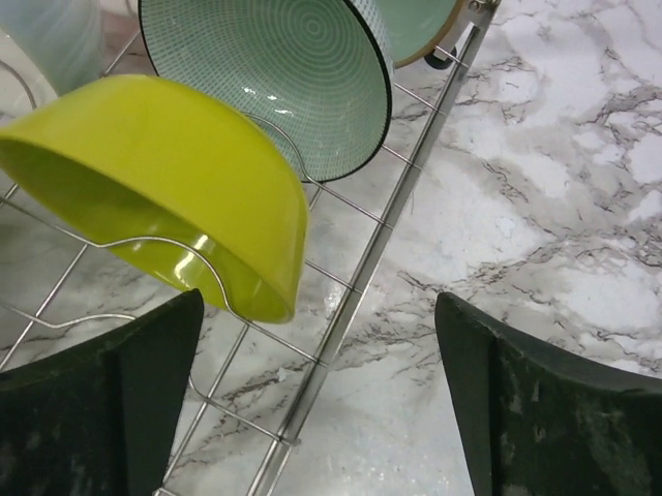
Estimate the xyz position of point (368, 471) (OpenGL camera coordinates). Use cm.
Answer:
(2.0, -12.6, -22.9)

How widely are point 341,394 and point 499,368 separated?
156 millimetres

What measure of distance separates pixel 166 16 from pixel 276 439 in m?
0.22

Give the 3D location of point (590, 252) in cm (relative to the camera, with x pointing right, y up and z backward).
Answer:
(18.3, -0.1, -28.7)

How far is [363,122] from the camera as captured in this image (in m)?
0.19

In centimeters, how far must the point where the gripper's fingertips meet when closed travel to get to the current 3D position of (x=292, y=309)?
1.6

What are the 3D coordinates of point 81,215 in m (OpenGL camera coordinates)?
(-0.108, 0.015, -0.172)

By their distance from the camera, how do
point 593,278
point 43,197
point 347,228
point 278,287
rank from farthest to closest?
point 593,278 > point 347,228 > point 43,197 > point 278,287

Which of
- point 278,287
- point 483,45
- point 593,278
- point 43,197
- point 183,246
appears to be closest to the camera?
point 278,287

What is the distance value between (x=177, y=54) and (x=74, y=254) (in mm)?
124

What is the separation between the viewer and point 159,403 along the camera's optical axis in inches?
4.48

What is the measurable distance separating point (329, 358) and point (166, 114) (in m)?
0.17

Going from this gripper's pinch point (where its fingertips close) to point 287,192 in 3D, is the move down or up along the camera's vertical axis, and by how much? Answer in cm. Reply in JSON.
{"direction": "up", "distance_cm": 3.8}

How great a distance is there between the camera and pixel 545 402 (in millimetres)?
73

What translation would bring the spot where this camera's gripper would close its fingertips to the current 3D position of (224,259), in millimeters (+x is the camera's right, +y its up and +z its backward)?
(-45, 15, -38)

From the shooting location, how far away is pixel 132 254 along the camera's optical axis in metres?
0.19

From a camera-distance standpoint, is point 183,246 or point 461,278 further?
point 461,278

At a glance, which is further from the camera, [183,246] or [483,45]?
[483,45]

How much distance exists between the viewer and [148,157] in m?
0.10

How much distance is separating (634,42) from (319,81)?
0.31 meters

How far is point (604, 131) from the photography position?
31.3cm

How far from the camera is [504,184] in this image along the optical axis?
28.6 centimetres

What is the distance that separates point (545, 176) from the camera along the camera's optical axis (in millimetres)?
294

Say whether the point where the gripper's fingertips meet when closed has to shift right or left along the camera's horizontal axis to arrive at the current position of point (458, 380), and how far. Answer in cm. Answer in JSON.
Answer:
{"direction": "right", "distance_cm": 4.4}

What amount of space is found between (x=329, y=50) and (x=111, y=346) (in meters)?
0.17

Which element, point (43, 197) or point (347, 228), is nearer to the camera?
point (43, 197)

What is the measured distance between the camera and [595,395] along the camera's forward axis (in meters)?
0.06
